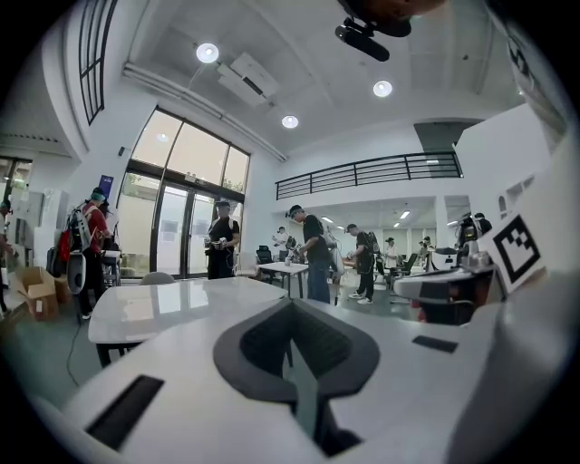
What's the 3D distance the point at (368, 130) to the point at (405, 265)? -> 4.380 metres
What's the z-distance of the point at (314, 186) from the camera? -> 4.544 metres
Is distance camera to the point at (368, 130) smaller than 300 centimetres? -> no
